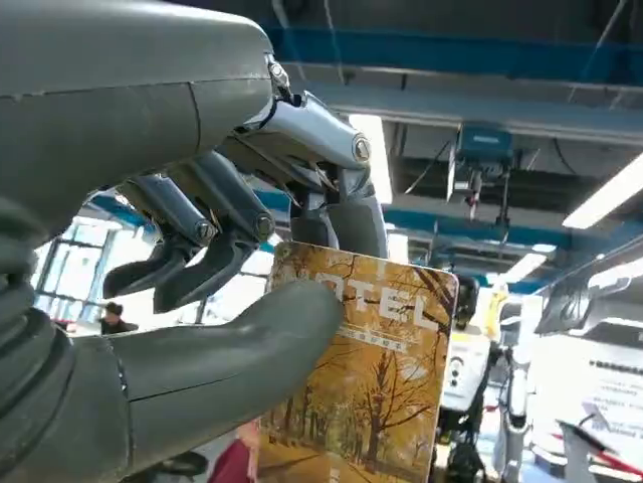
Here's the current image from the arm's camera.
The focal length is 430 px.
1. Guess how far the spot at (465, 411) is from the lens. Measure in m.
1.836m
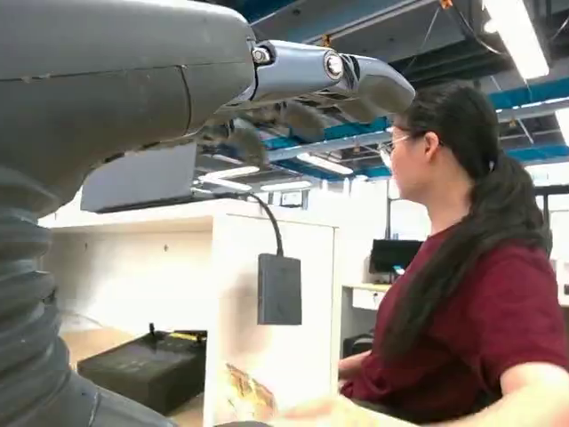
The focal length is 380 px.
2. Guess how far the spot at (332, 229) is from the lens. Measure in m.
0.504m
